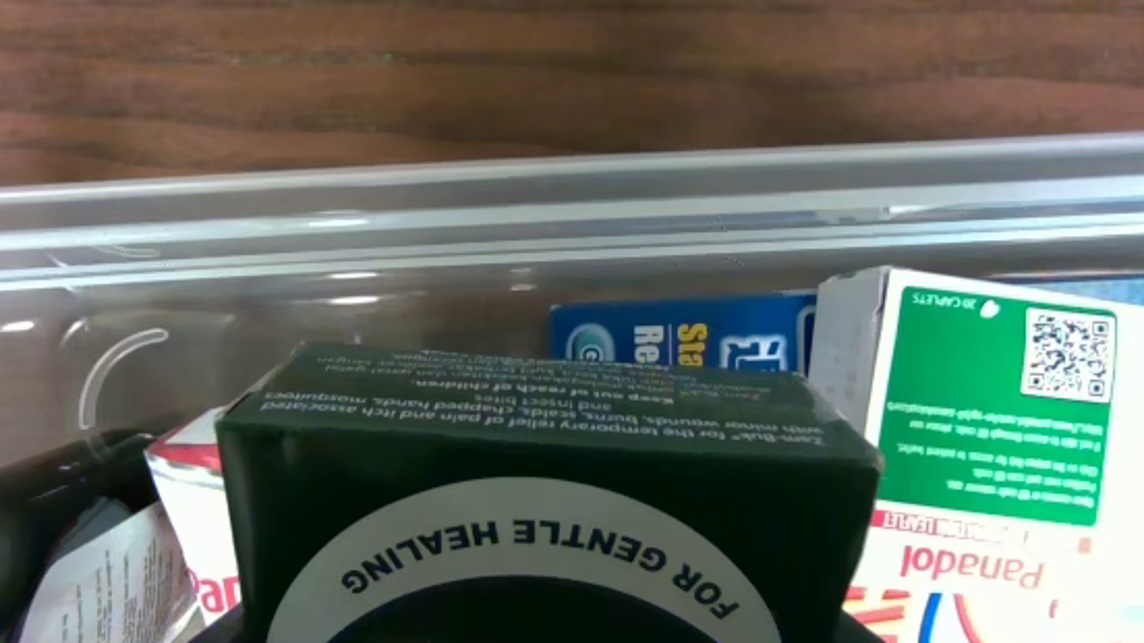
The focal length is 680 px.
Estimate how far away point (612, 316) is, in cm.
12.7
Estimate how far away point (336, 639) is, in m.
0.07
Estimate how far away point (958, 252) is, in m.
0.16
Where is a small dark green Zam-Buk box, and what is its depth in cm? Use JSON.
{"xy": [552, 536], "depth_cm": 6.1}
